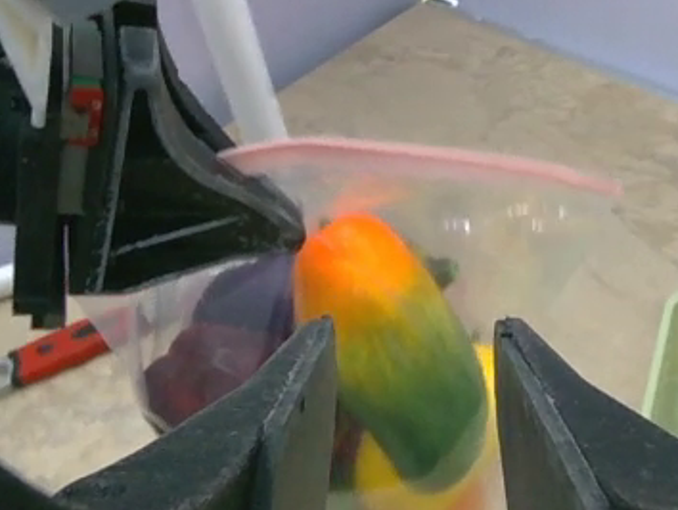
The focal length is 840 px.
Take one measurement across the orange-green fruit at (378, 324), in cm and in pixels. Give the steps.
Actual size ≈ 12.2 cm
Endpoints: (322, 228), (466, 475)
Apparent size = √((466 − 322)² + (475 − 228)²) = 286 px
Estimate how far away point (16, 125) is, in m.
0.23
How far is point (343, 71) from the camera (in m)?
0.91
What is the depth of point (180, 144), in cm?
25.4
